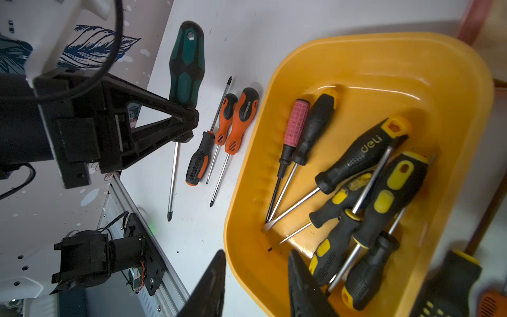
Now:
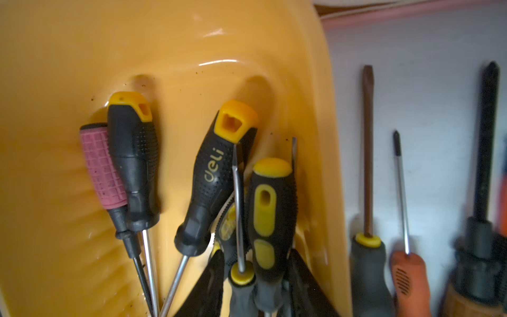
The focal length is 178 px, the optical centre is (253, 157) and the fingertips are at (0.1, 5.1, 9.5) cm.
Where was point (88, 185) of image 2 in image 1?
[282, 128]
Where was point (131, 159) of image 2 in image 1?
[318, 123]
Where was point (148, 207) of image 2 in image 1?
[306, 154]
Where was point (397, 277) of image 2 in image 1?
[483, 303]
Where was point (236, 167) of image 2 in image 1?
[390, 149]
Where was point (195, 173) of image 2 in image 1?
[354, 145]
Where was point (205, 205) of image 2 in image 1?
[349, 165]
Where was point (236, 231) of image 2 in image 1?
[365, 187]
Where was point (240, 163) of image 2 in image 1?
[393, 148]
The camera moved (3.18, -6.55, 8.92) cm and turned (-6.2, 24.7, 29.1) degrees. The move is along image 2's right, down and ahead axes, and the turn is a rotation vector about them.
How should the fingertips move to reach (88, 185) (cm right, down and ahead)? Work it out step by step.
In image 1: (282, 128)
Lens distortion: small
Corrected for the turn = (282, 128) rotated by (6.2, -24.7, -29.1) degrees = (182, 116)
Disparity in x = 182 - 88 = 94 px
Pixels from centre = 182 - 253 = -71 px
Depth = (focal length * move right - pixels from centre * move ahead) / disparity = (178 * 3.18 - (-71) * 8.92) / 94 = (566.04 - (-633.32)) / 94 = 1199.36 / 94 = 12.8 cm
Right of the camera ~ -12.0 cm
Down from the camera ~ 1.9 cm
Offset = (right, down, depth) - fingertips = (-12.0, 1.9, 12.8) - (0.1, 5.1, 9.5) = (-12.1, -3.2, 3.3) cm
Between the fingers? no
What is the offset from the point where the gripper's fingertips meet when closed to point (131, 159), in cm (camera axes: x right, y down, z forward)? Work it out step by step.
In image 1: (318, 123)
Lens distortion: small
Corrected for the turn = (318, 123) rotated by (6.2, -24.7, -29.1) degrees = (213, 96)
Disparity in x = 213 - 131 = 82 px
Pixels from centre = 213 - 253 = -40 px
Depth = (focal length * move right - pixels from centre * move ahead) / disparity = (178 * 3.18 - (-40) * 8.92) / 82 = (566.04 - (-356.8)) / 82 = 922.84 / 82 = 11.3 cm
Right of the camera = (x - centre x) * depth / focal length = (131 - 253) * 11.3 / 178 = -7.7 cm
Down from the camera = (y - centre y) * depth / focal length = (159 - 157) * 11.3 / 178 = 0.1 cm
Offset = (right, down, depth) - fingertips = (-7.7, 0.1, 11.3) - (0.1, 5.1, 9.5) = (-7.8, -5.0, 1.8) cm
Between the fingers? no
